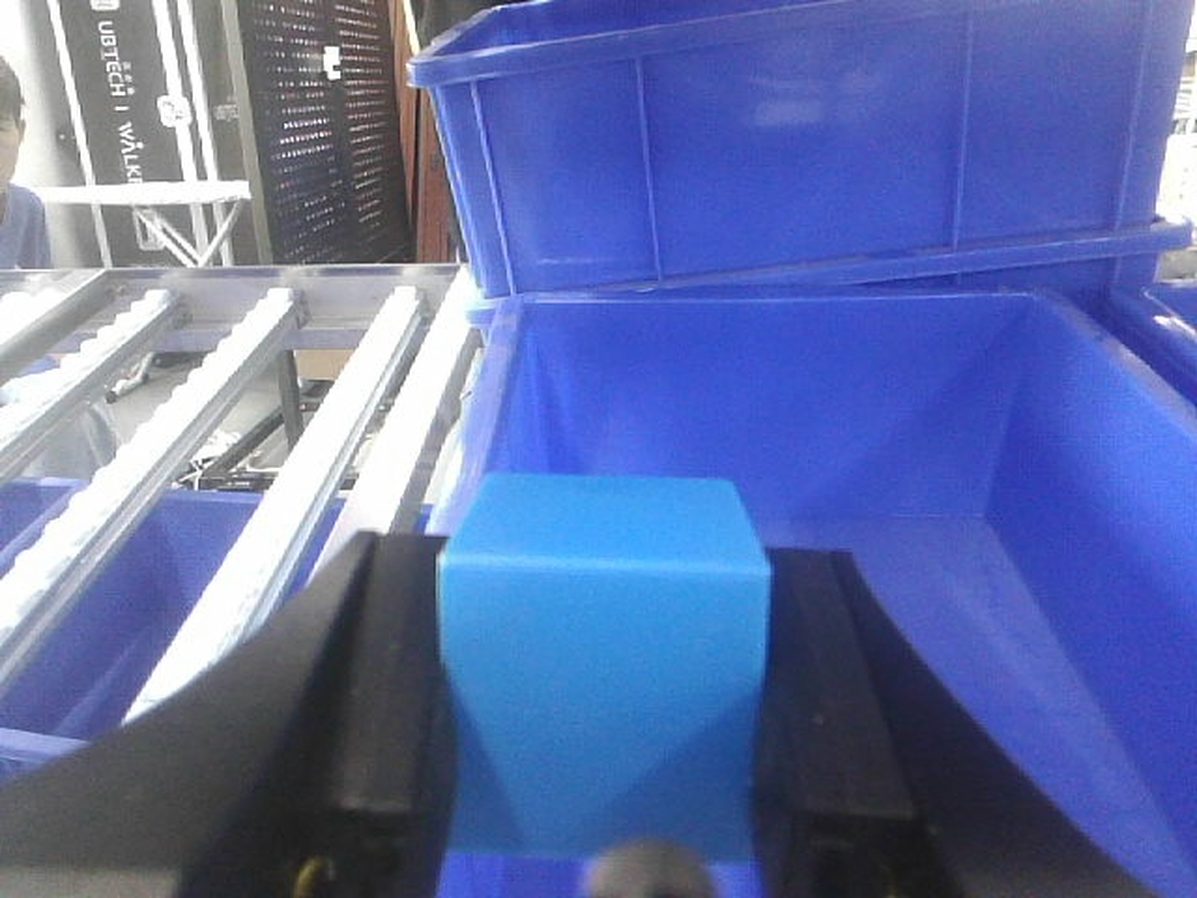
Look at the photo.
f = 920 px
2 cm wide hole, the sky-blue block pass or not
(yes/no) No.
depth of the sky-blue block 9.6 cm.
